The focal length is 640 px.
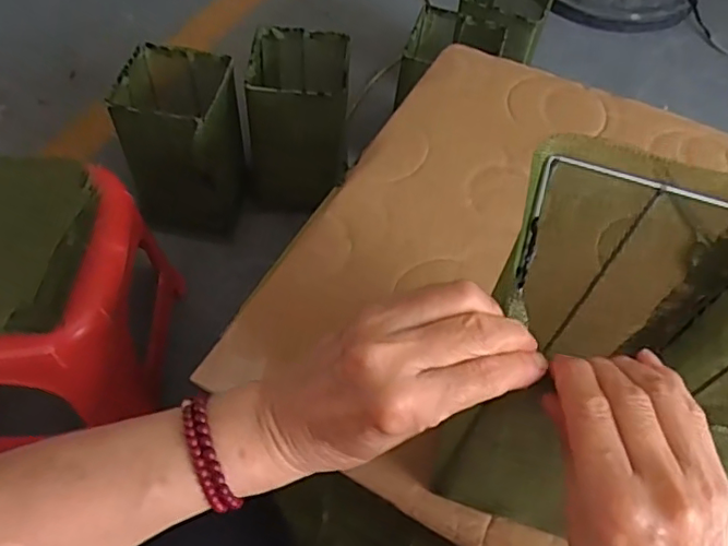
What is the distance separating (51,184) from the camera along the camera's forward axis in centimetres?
73.6

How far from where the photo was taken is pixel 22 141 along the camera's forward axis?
1.08 metres

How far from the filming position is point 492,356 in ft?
0.91

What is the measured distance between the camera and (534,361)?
288 mm

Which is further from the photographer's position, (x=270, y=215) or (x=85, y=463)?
(x=270, y=215)

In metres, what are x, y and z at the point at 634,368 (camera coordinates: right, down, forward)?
(0.124, 0.044, 0.290)

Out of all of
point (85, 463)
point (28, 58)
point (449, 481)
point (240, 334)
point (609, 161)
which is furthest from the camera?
point (28, 58)

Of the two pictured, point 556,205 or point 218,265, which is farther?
point 218,265

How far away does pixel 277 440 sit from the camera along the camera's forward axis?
0.30 meters

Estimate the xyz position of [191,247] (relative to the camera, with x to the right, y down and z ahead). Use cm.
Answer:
(-27.6, -4.1, 101.7)

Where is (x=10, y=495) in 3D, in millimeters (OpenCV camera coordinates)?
(-152, 96, 274)

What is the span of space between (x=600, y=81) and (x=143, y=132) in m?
0.89

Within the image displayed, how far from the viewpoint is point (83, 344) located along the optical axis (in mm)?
656

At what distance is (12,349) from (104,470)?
0.42 meters

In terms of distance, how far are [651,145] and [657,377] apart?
0.53m

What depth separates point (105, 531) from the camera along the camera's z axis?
287mm

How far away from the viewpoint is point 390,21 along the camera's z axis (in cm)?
144.2

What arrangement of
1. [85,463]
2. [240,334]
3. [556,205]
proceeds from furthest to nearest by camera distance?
1. [556,205]
2. [240,334]
3. [85,463]

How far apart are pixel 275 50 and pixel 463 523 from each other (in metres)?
0.76

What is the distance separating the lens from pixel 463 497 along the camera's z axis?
498mm

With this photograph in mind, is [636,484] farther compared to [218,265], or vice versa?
[218,265]

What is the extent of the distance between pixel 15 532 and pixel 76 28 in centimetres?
126.1

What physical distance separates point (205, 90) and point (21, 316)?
50.6cm
